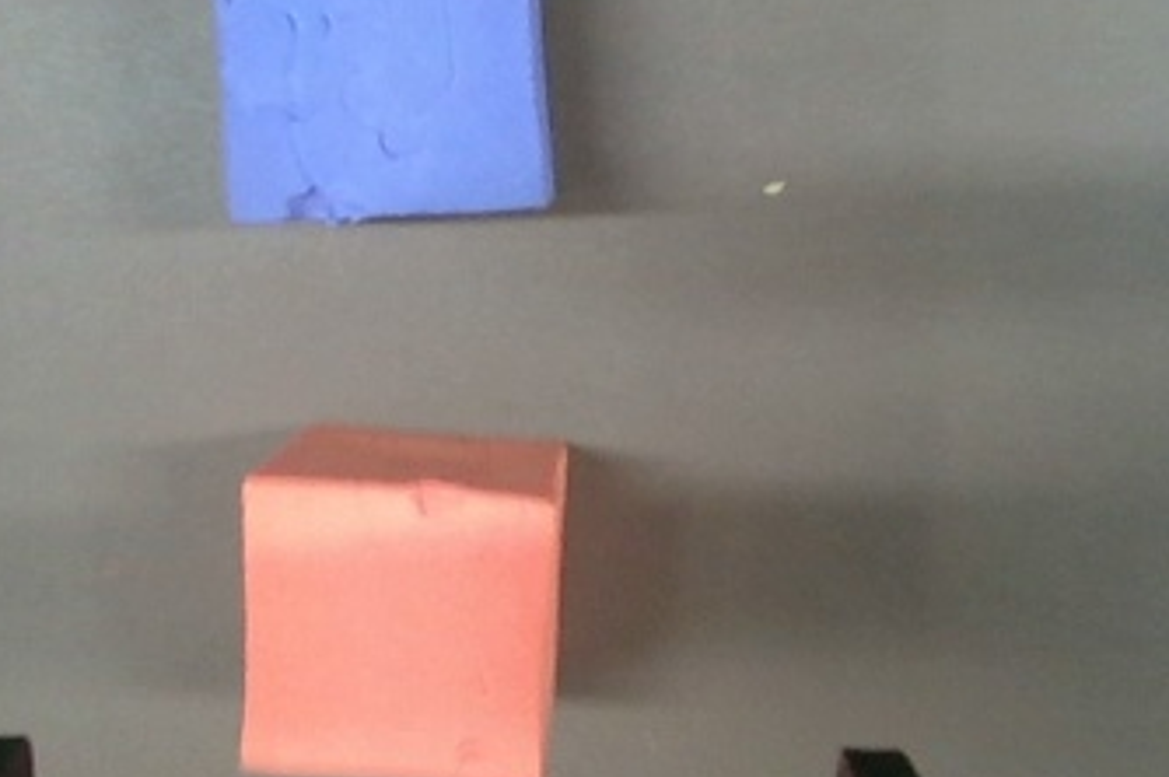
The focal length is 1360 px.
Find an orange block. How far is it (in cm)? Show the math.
Pixel: (404, 607)
Edges: (242, 600), (563, 621)
Apparent size = sqrt((563 - 242)^2 + (621 - 600)^2) = 322 px
True size: about 6.4 cm
Depth = focal length * true size / apparent size = 1360 * 6.4 / 322 = 27.0 cm
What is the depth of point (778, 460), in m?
0.321
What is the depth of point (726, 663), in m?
0.327
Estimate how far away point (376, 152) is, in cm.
25.9
